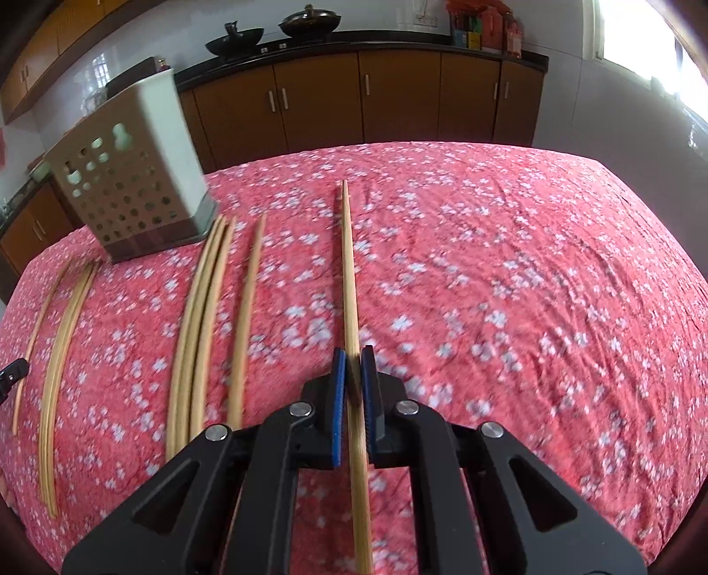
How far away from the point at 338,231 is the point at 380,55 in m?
1.225

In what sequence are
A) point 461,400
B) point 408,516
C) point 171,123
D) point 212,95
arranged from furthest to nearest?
point 212,95 > point 171,123 > point 461,400 > point 408,516

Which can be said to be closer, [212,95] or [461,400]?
[461,400]

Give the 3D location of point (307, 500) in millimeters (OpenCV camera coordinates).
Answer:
(-19, 90, 88)

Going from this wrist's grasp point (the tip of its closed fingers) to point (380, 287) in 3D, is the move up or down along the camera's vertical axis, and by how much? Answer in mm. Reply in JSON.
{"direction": "up", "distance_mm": 37}

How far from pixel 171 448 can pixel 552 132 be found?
6.431 ft

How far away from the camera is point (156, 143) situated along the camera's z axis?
0.425ft

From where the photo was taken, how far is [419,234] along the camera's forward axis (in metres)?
0.188

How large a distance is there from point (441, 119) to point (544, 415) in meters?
1.496

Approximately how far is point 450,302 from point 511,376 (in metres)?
0.055

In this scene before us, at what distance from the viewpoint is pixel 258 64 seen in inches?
32.23

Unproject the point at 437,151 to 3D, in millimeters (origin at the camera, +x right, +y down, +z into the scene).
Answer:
(100, -160, 284)

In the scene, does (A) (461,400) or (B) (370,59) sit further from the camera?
(B) (370,59)

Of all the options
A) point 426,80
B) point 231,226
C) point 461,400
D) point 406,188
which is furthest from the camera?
point 426,80

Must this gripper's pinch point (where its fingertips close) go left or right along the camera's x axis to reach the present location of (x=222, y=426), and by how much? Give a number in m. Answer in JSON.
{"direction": "left", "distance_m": 0.040}

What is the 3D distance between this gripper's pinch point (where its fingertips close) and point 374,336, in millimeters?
17

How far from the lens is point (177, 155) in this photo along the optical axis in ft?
0.507

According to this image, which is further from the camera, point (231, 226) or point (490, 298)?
point (231, 226)

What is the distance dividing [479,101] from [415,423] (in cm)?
161.9

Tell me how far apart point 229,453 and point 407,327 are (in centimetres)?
10.4

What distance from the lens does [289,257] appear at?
0.180m

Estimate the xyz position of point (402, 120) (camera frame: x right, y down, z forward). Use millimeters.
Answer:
(244, -839, 1177)

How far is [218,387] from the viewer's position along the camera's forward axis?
12.3 centimetres

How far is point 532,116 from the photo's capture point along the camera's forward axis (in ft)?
3.885

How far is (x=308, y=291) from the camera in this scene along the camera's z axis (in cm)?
16.0

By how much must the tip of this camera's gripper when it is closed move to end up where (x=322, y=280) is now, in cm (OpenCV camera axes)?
(-2.0, -4.1, 3.6)

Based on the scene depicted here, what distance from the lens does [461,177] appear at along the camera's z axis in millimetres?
242
